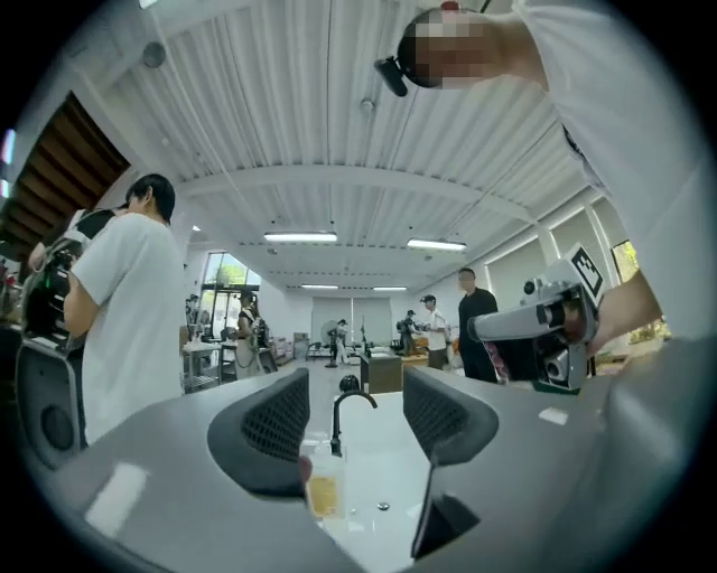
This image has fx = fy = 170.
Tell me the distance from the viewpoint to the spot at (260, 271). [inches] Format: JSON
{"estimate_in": 178.5}
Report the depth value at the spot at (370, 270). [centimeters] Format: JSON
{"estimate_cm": 505.0}
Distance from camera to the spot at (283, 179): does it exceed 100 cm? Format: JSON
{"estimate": true}
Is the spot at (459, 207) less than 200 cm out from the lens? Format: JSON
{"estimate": false}
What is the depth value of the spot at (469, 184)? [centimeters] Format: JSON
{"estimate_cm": 189.4}
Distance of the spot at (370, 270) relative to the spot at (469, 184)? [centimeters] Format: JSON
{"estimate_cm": 351.3}
